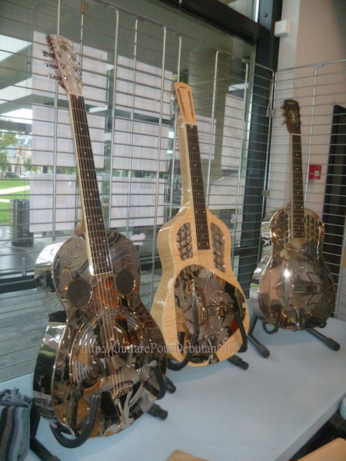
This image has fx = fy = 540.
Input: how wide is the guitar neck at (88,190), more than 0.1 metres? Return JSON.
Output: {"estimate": false}
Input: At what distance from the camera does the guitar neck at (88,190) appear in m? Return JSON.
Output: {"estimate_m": 1.32}
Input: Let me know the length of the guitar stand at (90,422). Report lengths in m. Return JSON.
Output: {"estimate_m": 0.35}
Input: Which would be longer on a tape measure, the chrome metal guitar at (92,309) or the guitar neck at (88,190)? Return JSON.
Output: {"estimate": "chrome metal guitar"}
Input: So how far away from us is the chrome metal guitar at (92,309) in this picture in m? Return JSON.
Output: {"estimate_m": 1.28}
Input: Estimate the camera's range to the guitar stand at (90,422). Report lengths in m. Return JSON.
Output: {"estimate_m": 1.17}
